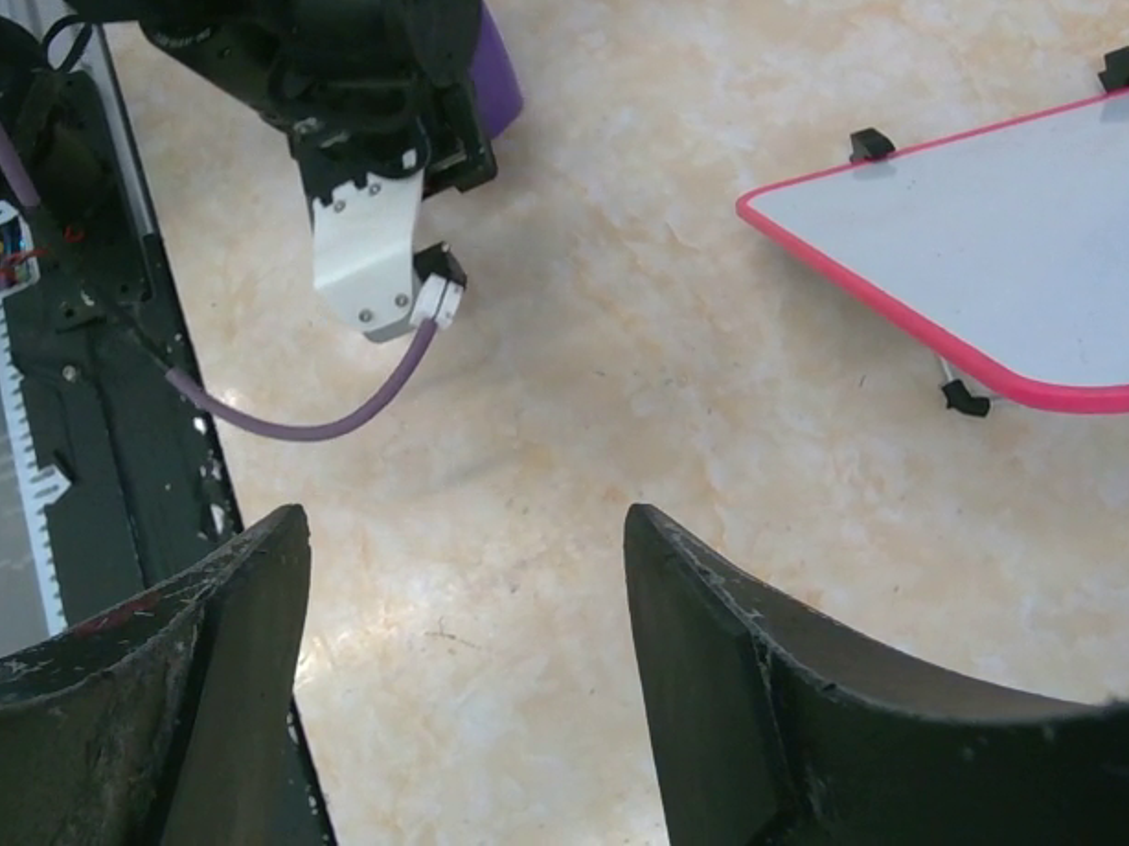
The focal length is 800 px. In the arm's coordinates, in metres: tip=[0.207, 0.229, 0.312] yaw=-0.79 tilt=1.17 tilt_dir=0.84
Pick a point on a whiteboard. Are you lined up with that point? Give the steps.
Whiteboard: pixel (1049, 238)
Where the gripper would land if lowered straight down: (553, 607)
Error right in the picture ≈ 0.190 m
Error up in the picture ≈ 0.118 m
Picture right, in the arm's axes = (cos(yaw), sin(yaw)) = (cos(-0.79), sin(-0.79)) = (0.704, -0.710)
Picture up, in the arm's axes = (-sin(yaw), cos(yaw)) = (0.710, 0.704)
Move = error right * picture right + error up * picture up = 0.190 * (0.704, -0.710) + 0.118 * (0.710, 0.704) = (0.218, -0.052) m
Target = tip + move = (0.207, 0.229) + (0.218, -0.052) = (0.425, 0.177) m
Distance to move = sqrt(0.218^2 + (-0.052)^2) = 0.224 m
Lined up (within 0.02 m)? 0.224 >= 0.02, so no
